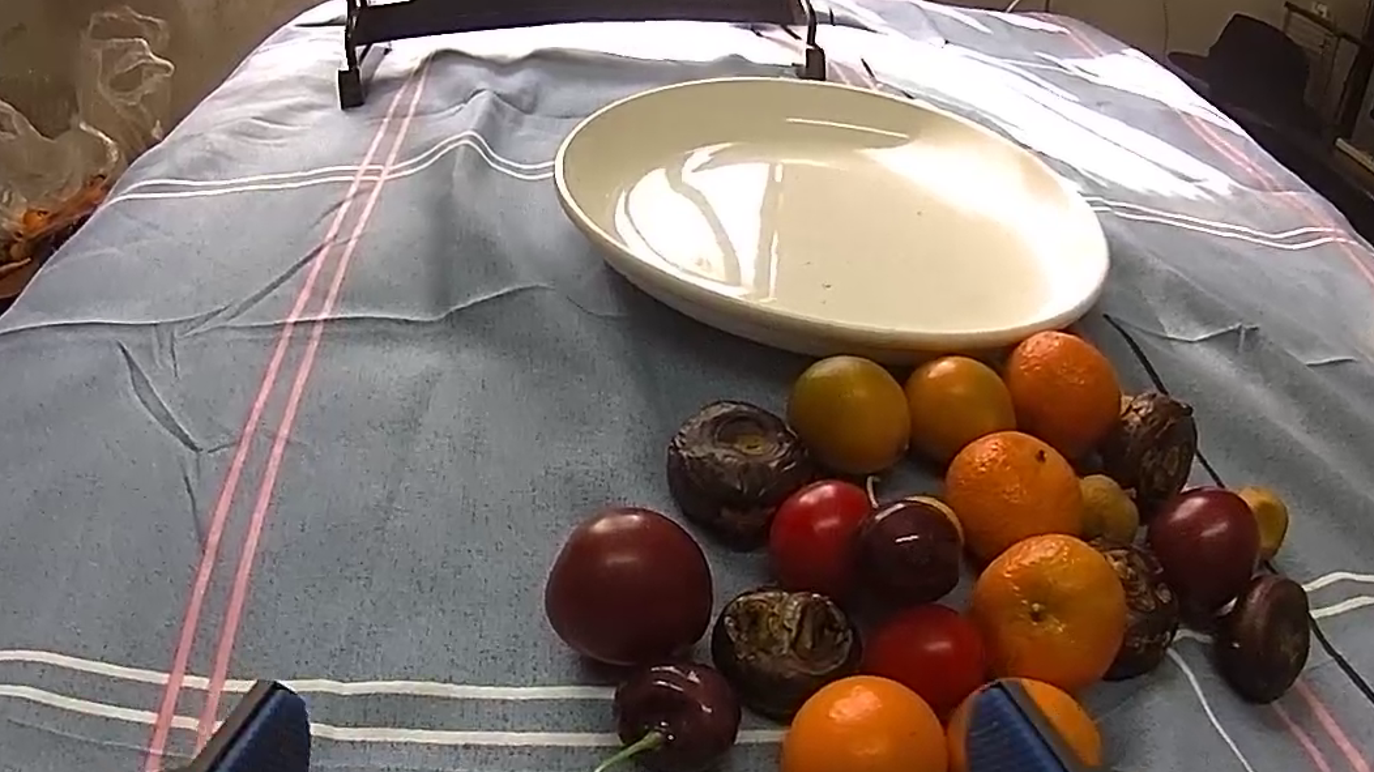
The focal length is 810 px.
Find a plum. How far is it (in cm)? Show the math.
Pixel: (630, 585)
Opposite edges: (559, 549), (703, 635)
Size in the image = √((703 − 559)² + (635 − 549)²) = 168 px
Actual size ≈ 4.1 cm
Depth = focal length × actual size / size in the image = 810 × 4.1 / 168 = 19.8 cm
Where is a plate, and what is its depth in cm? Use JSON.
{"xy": [830, 210], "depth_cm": 37.4}
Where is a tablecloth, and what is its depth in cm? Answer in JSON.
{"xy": [412, 419], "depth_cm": 27.3}
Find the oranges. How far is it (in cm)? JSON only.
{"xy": [865, 762], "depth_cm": 15.5}
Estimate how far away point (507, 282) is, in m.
0.31
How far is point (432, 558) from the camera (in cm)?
23.2
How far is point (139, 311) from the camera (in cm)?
31.6
